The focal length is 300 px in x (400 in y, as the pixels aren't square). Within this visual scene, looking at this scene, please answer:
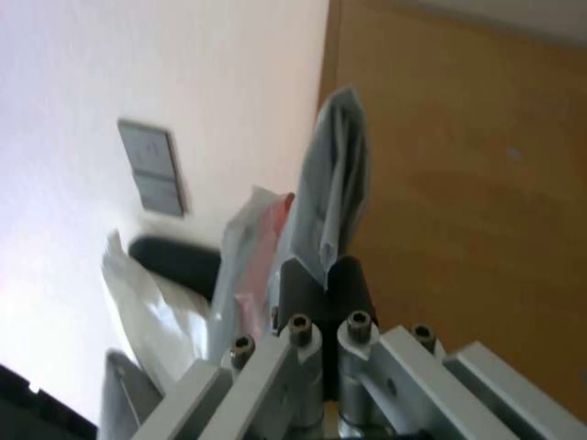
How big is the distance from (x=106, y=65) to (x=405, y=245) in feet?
1.513

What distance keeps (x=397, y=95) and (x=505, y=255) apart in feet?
0.404

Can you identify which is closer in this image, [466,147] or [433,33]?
[466,147]

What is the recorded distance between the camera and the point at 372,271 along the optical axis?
0.168m

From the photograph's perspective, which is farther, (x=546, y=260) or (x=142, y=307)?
(x=142, y=307)

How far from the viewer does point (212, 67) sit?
0.409 meters

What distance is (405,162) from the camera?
0.697 feet

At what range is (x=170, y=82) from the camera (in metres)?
0.434

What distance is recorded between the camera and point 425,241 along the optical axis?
18.2 centimetres

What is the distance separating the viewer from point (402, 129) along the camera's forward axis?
0.229 meters

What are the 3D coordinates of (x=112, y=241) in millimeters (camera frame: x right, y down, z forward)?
(-403, 32, 655)

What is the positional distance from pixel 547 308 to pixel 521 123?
139mm

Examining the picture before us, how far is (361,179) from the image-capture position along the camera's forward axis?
12.8 cm

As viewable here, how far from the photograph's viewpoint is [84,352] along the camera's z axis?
125.8 centimetres

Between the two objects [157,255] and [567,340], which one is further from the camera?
[157,255]

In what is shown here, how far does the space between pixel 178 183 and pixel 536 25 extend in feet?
1.813

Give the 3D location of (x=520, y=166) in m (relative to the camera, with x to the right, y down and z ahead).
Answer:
(0.173, -0.032, 0.226)
